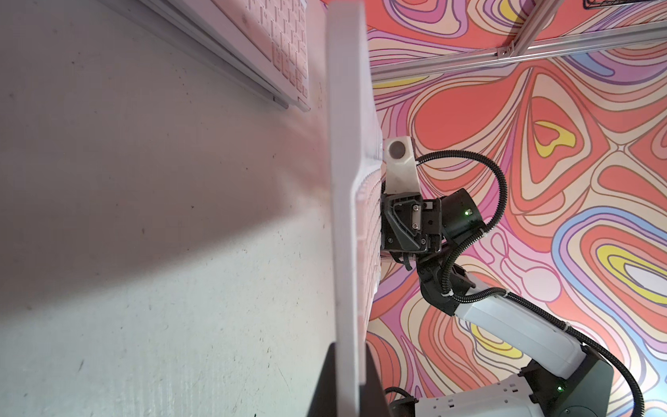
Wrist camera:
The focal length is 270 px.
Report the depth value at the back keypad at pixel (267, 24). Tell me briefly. That's 22.3 cm.
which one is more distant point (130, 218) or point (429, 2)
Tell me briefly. That would be point (429, 2).
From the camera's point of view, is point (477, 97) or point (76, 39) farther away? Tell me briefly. Point (477, 97) is further away.
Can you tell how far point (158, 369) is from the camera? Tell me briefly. Close to 15.0 cm.
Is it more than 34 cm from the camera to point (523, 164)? Yes.
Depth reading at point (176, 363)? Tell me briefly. Roughly 16.1 cm.
